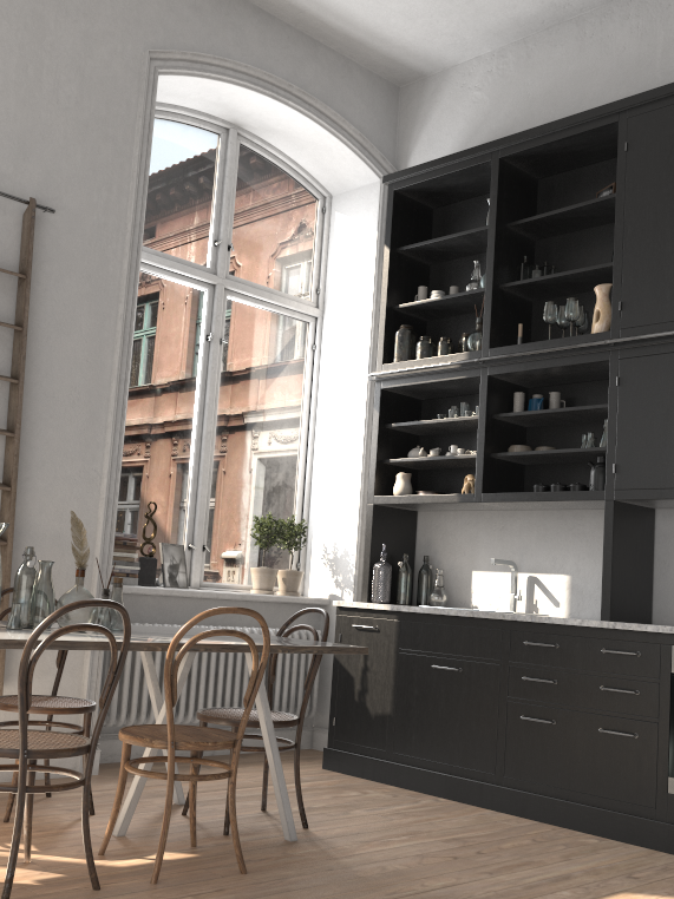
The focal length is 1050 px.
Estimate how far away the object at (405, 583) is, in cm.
628.8
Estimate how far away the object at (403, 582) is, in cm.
616.5
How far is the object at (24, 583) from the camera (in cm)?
388.2
